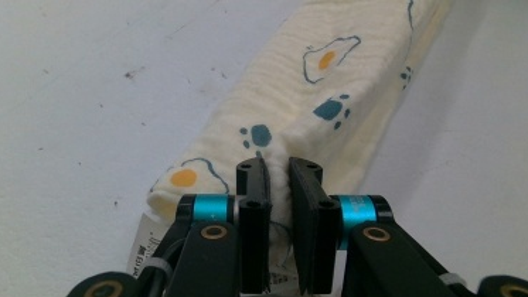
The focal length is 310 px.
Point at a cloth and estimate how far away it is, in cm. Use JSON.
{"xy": [307, 108], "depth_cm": 16.1}
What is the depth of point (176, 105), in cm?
17.2
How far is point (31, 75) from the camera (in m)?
0.195
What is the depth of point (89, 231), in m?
0.134
